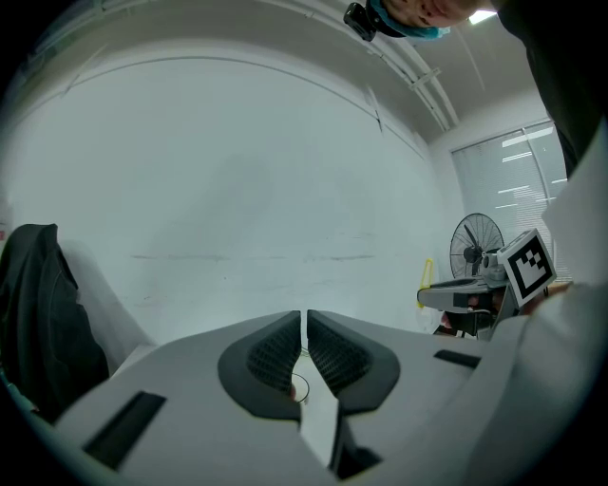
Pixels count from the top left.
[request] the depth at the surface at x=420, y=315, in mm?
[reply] 1024
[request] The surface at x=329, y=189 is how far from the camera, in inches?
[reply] 24.4
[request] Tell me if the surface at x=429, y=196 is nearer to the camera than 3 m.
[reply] yes
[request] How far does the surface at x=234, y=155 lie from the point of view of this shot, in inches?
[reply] 17.5
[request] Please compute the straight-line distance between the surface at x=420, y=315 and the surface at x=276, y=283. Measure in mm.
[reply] 1380
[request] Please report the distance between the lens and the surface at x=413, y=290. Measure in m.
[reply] 0.944
